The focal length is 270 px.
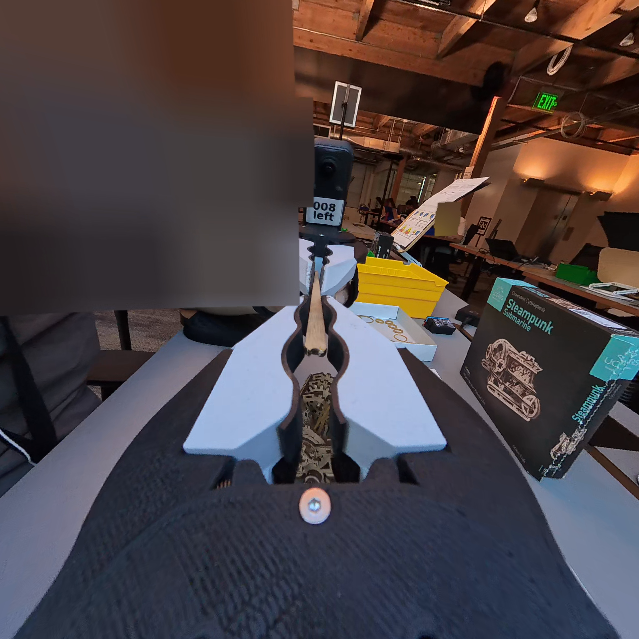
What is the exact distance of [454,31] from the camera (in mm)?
3545

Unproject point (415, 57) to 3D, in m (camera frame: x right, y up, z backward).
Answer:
(1.436, 3.929, -4.024)

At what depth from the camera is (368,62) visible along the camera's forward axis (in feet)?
13.204

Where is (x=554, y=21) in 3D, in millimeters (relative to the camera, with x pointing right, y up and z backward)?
(2899, 3684, -3310)

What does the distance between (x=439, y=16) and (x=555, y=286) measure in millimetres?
4312

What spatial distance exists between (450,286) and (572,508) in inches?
175.32

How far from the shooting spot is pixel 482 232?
4749mm

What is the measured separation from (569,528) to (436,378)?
11.87 inches

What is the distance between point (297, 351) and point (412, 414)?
4.9 centimetres

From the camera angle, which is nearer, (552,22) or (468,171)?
(552,22)

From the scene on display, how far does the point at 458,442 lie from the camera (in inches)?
2.56

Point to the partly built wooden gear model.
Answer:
[315,415]

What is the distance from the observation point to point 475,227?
14.095 feet

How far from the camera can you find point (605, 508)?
0.876ft

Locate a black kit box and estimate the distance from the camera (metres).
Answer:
(553, 373), 0.275 metres

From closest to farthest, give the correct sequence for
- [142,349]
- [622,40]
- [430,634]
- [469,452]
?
[430,634]
[469,452]
[142,349]
[622,40]

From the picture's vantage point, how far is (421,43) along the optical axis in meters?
3.951

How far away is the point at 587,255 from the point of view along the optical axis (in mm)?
2752
